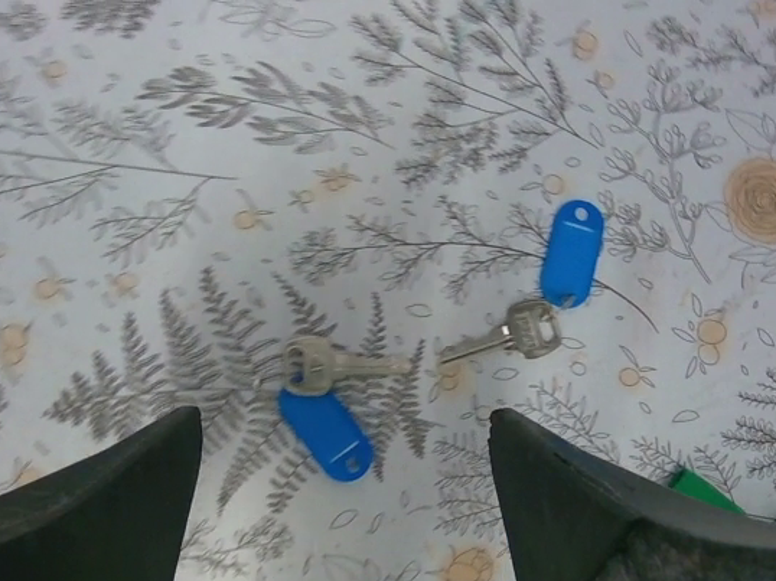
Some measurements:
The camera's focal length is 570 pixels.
To get to the blue tag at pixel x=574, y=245, must the key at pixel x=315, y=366 move right or left in the picture?
right
Image-space vertical direction needed to move the key onto the blue tag: up or down?
up
